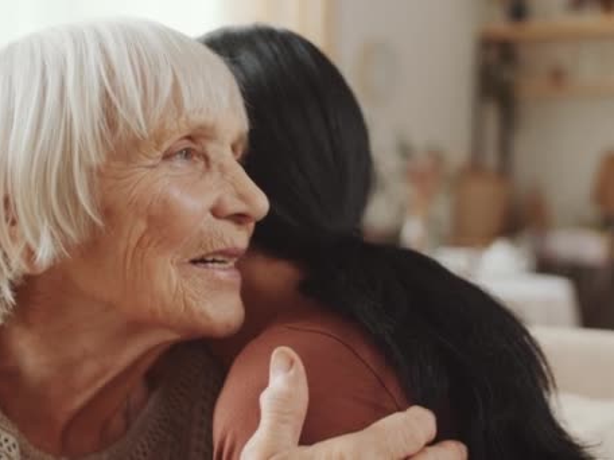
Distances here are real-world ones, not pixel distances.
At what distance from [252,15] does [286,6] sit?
300mm

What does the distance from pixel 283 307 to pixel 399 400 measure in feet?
0.68

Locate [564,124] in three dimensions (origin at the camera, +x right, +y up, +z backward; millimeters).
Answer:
(1650, 676, -6420)

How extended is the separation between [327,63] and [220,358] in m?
0.39

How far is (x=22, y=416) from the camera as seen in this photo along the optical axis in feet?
3.55

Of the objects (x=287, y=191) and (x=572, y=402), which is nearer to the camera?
(x=287, y=191)

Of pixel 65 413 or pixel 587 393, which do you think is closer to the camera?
pixel 65 413

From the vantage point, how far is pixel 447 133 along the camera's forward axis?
600 centimetres

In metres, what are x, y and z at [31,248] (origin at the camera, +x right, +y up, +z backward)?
(-0.27, -0.02, -0.98)

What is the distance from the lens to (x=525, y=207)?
6.32 meters

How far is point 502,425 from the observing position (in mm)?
1013

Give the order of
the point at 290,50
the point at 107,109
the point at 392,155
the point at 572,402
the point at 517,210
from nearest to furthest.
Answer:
the point at 107,109, the point at 290,50, the point at 572,402, the point at 392,155, the point at 517,210

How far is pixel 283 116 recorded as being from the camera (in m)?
1.11

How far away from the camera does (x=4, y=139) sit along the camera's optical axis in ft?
3.12

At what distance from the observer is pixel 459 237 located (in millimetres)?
5996

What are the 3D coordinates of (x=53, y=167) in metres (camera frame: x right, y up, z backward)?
(-0.24, 0.06, -0.94)

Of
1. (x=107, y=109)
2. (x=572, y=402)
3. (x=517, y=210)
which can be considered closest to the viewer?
(x=107, y=109)

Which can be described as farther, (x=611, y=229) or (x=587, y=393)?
(x=611, y=229)

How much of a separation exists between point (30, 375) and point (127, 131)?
0.30 meters

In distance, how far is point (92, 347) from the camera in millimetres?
1052

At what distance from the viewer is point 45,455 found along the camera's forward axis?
1062 mm

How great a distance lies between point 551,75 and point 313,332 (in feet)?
18.4

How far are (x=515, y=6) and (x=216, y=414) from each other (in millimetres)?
5772
